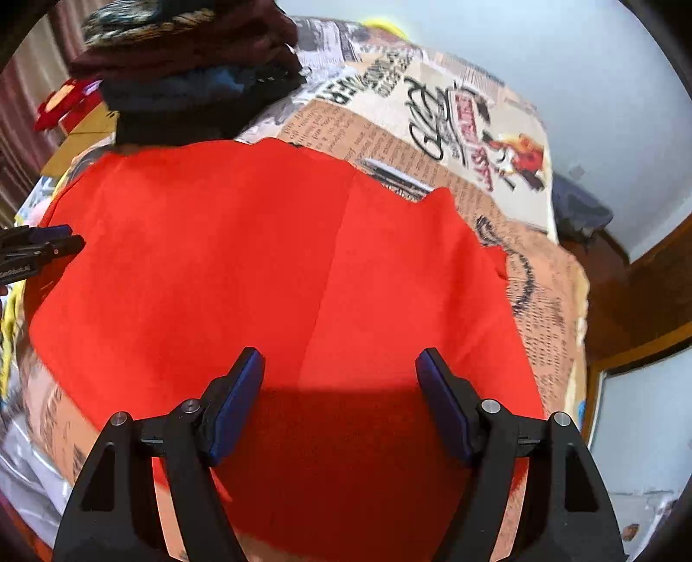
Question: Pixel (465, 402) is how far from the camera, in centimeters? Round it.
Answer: ~7 centimeters

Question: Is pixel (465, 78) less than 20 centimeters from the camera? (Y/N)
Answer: N

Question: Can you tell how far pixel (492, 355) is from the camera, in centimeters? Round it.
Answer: ~11 centimeters

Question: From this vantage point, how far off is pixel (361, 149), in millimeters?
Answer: ~270 millimeters

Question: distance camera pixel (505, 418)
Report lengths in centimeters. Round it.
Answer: ~6 centimeters

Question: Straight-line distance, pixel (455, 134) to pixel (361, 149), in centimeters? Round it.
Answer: ~23 centimeters

